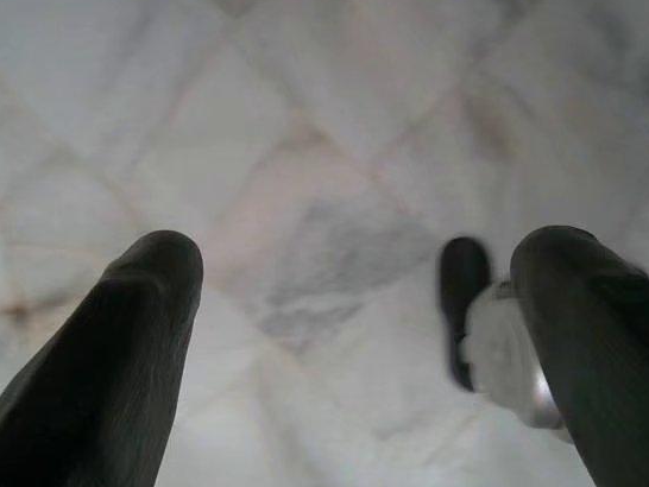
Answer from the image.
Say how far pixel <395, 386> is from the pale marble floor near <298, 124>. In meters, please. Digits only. 0.356
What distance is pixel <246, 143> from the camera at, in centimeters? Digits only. 62.5
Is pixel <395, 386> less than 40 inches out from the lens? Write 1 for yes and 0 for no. 1
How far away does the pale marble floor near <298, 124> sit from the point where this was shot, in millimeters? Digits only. 620
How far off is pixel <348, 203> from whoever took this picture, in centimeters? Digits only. 61.9
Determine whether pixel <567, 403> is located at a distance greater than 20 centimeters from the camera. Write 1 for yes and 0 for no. 0
